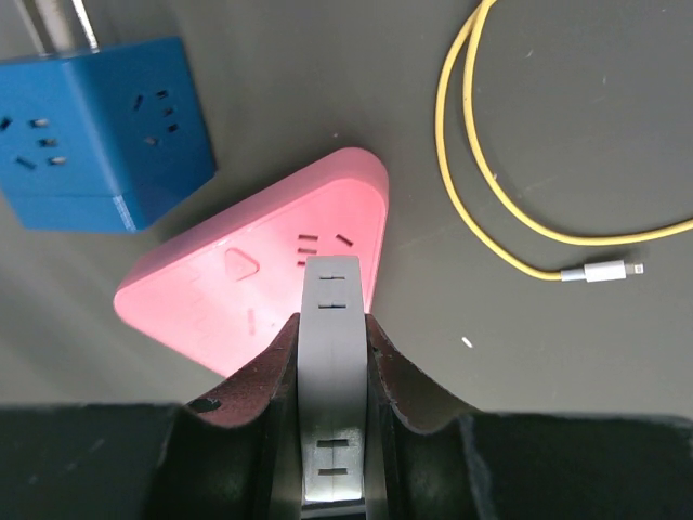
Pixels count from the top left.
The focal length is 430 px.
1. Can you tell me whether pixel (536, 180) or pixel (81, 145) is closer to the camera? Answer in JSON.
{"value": "pixel (81, 145)"}
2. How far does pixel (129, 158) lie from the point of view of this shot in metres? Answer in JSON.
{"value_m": 0.145}
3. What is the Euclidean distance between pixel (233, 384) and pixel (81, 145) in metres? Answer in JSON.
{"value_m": 0.103}
